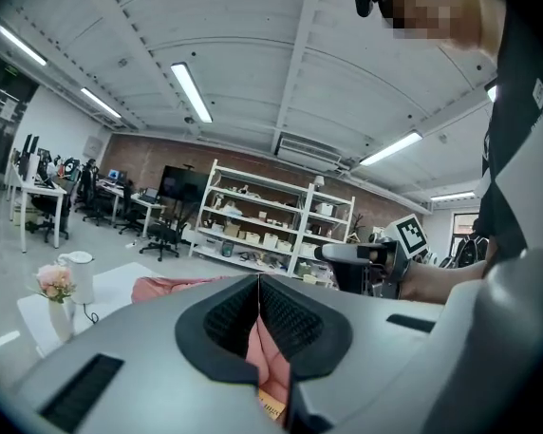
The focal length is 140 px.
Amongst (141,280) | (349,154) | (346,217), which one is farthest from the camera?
(346,217)

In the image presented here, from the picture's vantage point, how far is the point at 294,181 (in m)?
3.774

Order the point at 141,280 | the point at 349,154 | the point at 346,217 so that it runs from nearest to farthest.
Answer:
the point at 141,280, the point at 349,154, the point at 346,217

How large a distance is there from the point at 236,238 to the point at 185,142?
332.2 cm

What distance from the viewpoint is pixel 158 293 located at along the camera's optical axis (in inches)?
13.92

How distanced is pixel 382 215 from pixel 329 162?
2.554 metres

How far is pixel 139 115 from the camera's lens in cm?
262.8

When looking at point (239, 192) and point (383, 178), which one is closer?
point (239, 192)

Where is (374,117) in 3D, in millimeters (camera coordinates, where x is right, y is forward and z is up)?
(1714, 1767, 1567)

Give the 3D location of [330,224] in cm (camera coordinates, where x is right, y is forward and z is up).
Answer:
(157.4, 371.2, -21.3)

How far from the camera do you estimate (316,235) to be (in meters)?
3.259

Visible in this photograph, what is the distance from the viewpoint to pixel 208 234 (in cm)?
318.4

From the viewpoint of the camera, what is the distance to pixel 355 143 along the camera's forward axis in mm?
2650

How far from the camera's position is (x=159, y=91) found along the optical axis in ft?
5.945

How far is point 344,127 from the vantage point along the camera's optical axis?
2275mm

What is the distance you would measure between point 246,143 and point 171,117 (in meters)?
2.250

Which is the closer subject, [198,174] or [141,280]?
[141,280]

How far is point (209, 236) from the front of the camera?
10.407 feet

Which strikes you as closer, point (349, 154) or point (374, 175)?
point (349, 154)

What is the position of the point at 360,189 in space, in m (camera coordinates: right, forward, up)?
(2.643, 3.897, 0.776)

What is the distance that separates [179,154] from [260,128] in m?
2.557

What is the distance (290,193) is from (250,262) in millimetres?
1963

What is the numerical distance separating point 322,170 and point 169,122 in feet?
15.239
